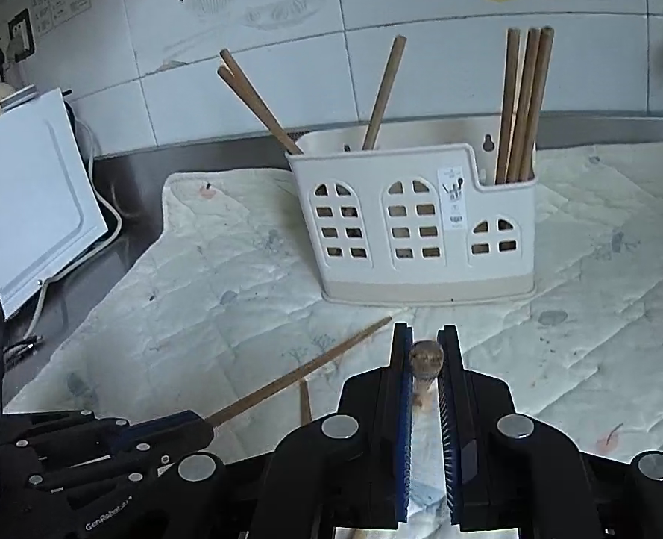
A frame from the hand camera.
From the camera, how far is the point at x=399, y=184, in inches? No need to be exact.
Looks like 13 inches.
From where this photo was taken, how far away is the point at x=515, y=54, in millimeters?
Roughly 219 millimeters.
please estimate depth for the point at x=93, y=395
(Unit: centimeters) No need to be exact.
Approximately 37 centimeters.
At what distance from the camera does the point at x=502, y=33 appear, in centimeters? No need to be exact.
About 40 centimeters from the camera.
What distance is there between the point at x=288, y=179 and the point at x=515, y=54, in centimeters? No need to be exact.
My estimate is 36 centimeters.
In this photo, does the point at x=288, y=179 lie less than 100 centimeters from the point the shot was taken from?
Yes
